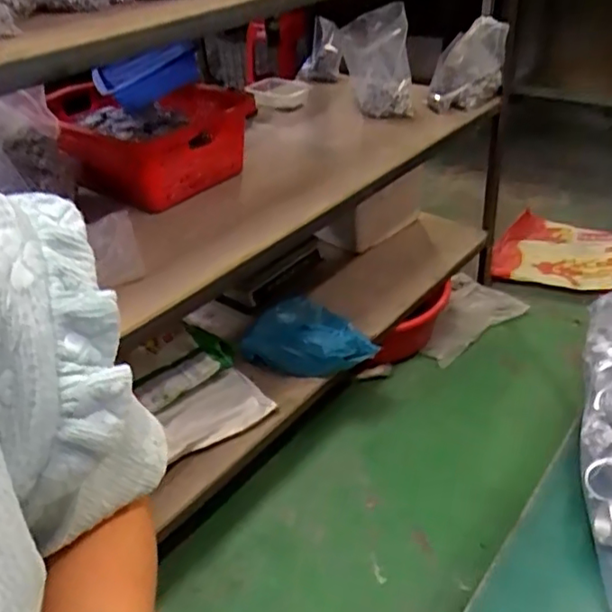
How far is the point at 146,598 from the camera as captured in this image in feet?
1.07

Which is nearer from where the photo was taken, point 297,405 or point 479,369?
point 297,405

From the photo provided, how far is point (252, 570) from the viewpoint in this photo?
1.12 metres

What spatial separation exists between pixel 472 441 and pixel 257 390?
19.96 inches

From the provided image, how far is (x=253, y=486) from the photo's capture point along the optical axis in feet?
4.05

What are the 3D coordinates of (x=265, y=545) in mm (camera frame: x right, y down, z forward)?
(-78, 461, 1156)

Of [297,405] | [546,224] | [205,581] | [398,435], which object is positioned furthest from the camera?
[546,224]

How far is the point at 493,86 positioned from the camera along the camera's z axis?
133.2 centimetres

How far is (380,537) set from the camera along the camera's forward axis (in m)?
1.20

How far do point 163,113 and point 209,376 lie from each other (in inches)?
23.33

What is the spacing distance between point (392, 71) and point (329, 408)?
83.1 cm

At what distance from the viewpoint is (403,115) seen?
4.653 feet

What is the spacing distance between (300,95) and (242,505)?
104.1 cm

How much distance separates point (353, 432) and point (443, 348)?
1.182ft

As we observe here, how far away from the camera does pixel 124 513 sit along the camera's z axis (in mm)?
343

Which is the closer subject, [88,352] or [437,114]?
[88,352]

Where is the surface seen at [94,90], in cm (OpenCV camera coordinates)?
(-48.1, -48.9, 134.8)

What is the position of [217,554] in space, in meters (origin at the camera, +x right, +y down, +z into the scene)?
(-0.166, 0.468, 1.126)

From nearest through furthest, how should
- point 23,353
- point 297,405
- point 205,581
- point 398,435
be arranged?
point 23,353 → point 205,581 → point 297,405 → point 398,435

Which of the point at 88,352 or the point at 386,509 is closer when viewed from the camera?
the point at 88,352

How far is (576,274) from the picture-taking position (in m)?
1.71

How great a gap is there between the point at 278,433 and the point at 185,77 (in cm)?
77.7

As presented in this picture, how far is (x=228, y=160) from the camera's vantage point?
1310mm
